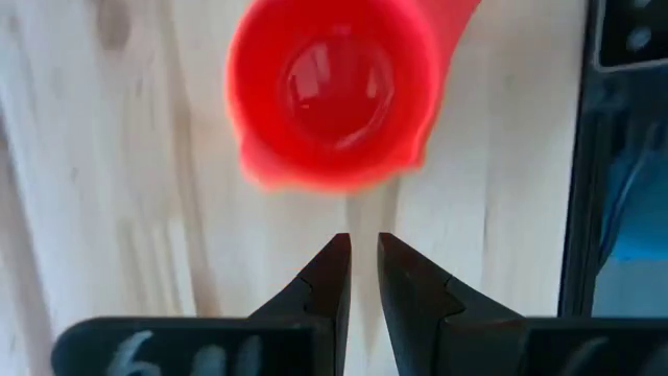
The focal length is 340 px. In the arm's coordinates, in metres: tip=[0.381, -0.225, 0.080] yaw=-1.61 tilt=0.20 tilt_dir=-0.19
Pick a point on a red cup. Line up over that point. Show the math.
Red cup: pixel (339, 62)
Spot straight below the gripper: (350, 201)
Offset right in the image: about -0.007 m
Offset up in the image: about 0.072 m
Image right, in the arm's axes = (cos(yaw), sin(yaw)) = (cos(-1.61), sin(-1.61)) = (-0.039, -0.999)
Image up, in the arm's axes = (-sin(yaw), cos(yaw)) = (0.999, -0.039)
Move = offset right * image right + offset up * image up = -0.007 * (-0.039, -0.999) + 0.072 * (0.999, -0.039) = (0.072, 0.004) m
Goal = tip + move = (0.381, -0.225) + (0.072, 0.004) = (0.453, -0.221) m
Distance to move = sqrt(0.072^2 + 0.004^2) = 0.072 m
Lined up to begin with (within 0.02 m)? 0.072 >= 0.02, so no
